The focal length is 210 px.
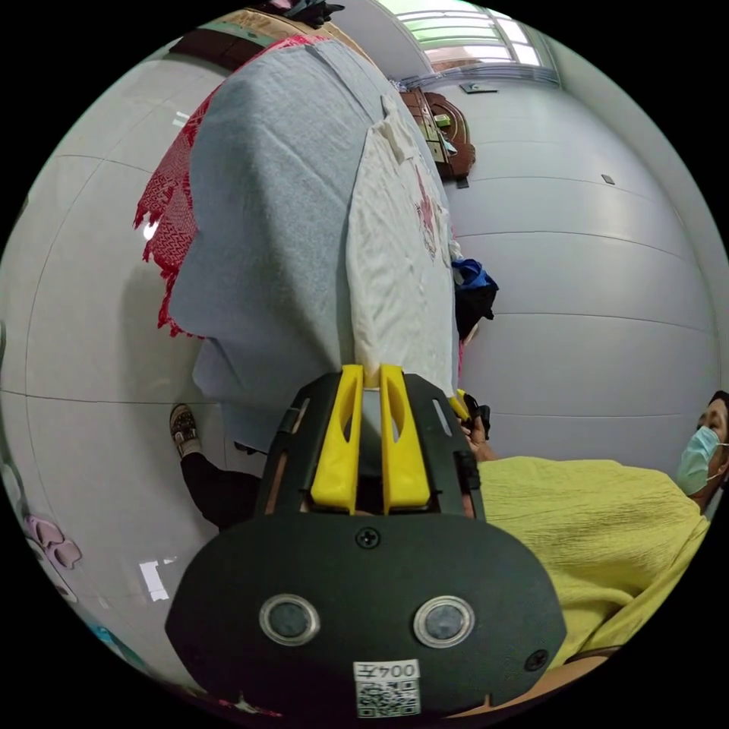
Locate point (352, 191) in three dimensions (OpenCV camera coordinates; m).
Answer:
(-0.017, -0.185, 0.174)

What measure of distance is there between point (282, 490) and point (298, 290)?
4.61 inches

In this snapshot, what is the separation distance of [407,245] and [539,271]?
116.6 centimetres

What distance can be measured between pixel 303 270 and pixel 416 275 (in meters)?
0.271

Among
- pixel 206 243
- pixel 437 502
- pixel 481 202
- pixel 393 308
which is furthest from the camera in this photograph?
pixel 481 202

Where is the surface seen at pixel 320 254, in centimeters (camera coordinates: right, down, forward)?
(-3.6, -8.6, 14.1)

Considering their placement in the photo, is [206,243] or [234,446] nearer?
[206,243]

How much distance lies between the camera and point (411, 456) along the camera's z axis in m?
0.073

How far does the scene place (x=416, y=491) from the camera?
0.204 ft

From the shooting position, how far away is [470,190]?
111.3cm

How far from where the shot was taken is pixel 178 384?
591 mm

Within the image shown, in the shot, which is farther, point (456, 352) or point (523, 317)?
point (523, 317)

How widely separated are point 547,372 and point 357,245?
3.957 ft

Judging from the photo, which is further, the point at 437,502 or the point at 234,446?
the point at 234,446

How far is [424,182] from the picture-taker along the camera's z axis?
1.565ft

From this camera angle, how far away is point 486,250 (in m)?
1.082

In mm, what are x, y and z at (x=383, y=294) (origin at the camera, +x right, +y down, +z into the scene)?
(17, -88, 233)

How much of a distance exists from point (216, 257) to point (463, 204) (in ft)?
5.521

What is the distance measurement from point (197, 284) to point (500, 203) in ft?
5.646

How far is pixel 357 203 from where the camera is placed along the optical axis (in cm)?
17.9

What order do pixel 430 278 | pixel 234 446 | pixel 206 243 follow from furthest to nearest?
1. pixel 234 446
2. pixel 430 278
3. pixel 206 243

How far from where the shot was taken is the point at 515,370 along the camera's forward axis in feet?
3.264

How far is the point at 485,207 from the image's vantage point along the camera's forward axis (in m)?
1.067
